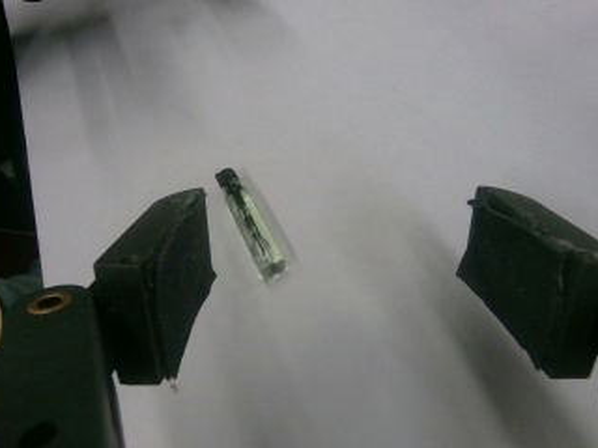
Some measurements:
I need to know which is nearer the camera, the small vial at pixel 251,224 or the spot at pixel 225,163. The small vial at pixel 251,224.
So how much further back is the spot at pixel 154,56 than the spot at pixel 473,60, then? 0.087m.
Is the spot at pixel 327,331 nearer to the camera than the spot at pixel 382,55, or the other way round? The spot at pixel 327,331.
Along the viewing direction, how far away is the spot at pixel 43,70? 0.290m.
